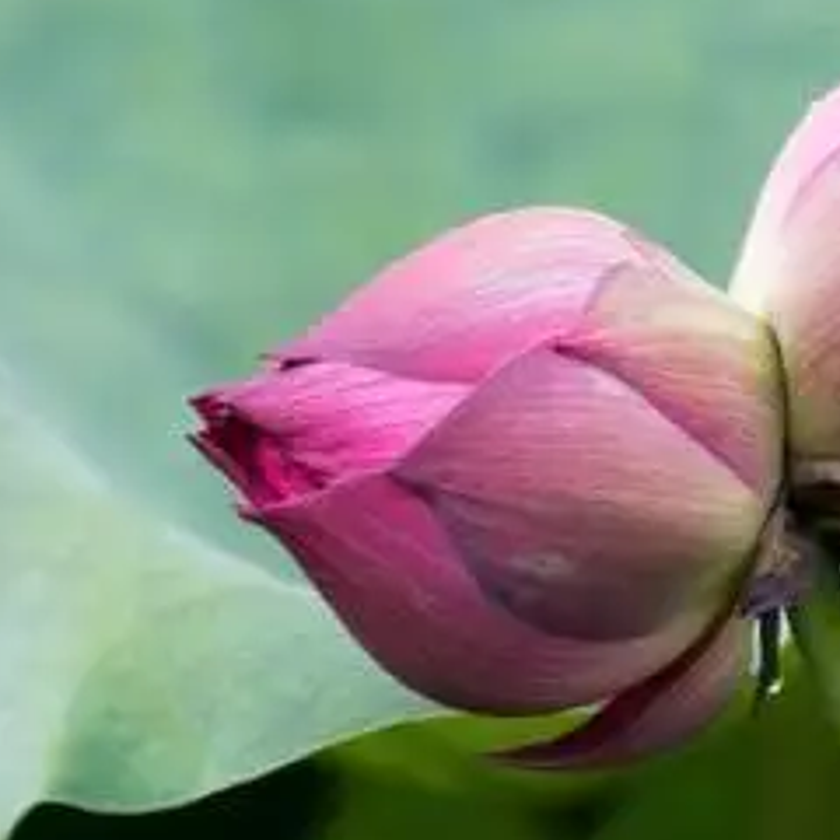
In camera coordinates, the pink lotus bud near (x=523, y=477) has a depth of 70.1 centimeters.
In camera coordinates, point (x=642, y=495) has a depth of 70.5 centimeters.
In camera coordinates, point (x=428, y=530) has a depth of 70.2 centimeters.
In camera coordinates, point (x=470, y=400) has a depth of 70.0 centimeters.
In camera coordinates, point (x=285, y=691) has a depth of 85.1 centimeters.
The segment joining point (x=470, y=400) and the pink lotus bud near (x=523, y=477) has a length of 1.2 centimeters.
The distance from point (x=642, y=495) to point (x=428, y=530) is 2.9 centimeters.
